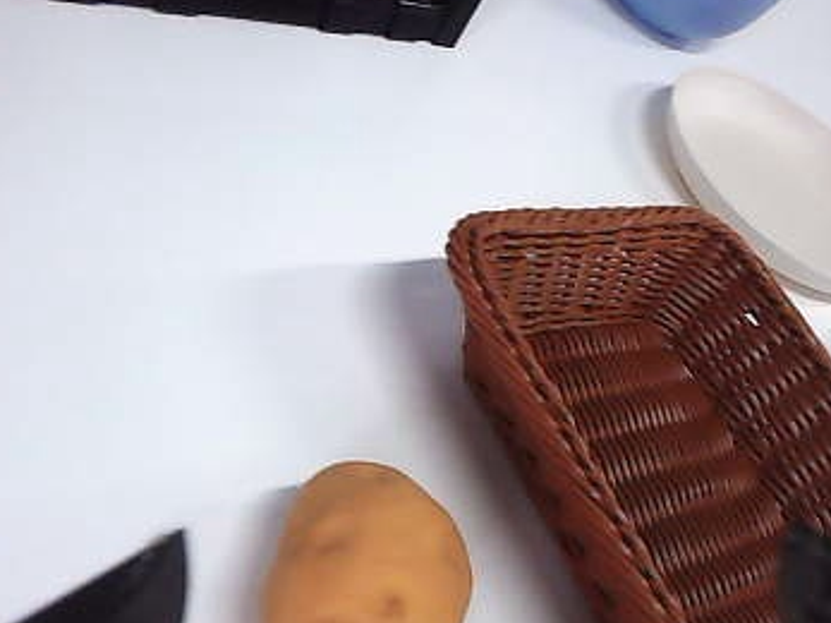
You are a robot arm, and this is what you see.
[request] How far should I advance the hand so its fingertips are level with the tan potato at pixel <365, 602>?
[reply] 15.7 centimeters.
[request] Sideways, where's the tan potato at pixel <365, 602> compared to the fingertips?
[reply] 3.6 centimeters to the left.
